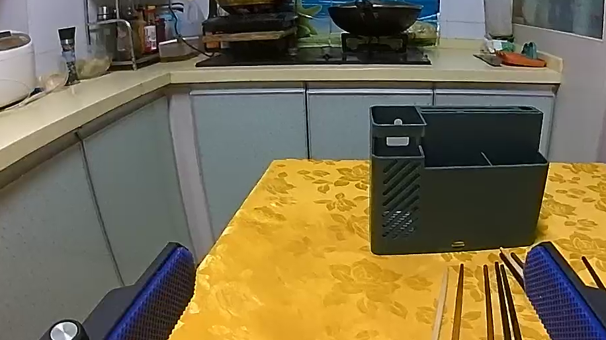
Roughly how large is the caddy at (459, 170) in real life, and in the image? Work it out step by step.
Actual size ~ 17.6 cm
Edge pixels: (459, 106), (459, 251)
Apparent size = 251 - 106 = 145 px
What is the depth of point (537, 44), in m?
1.286
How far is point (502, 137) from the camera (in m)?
0.472
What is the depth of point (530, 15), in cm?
138.0
